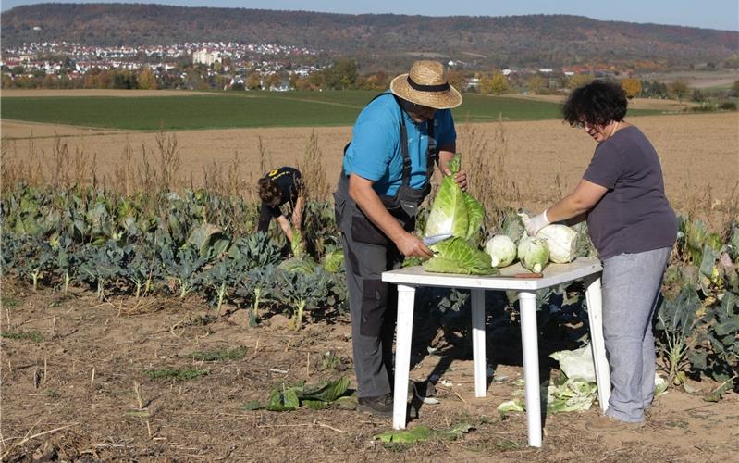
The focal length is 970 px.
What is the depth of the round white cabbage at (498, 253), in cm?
474.2
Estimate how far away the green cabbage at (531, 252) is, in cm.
461.7
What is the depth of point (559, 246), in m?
4.74
